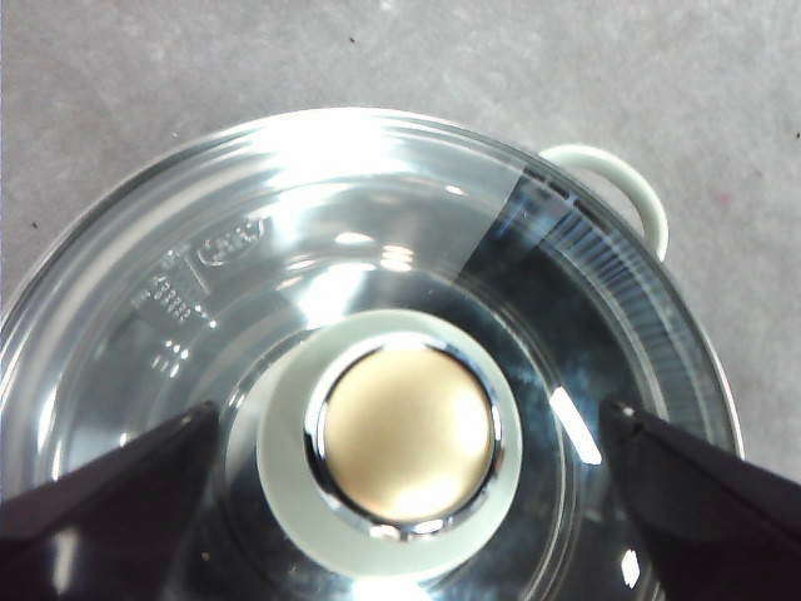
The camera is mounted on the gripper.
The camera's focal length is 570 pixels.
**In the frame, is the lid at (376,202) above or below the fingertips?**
above

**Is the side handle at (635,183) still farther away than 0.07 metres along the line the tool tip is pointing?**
yes

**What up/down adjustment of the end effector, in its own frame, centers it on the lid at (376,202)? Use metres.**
0.030 metres up

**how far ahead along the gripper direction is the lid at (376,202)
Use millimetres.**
116 millimetres

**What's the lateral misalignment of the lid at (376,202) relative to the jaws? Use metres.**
0.014 metres left

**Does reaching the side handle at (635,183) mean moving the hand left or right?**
right

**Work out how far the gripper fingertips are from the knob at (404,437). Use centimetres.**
0.5 centimetres

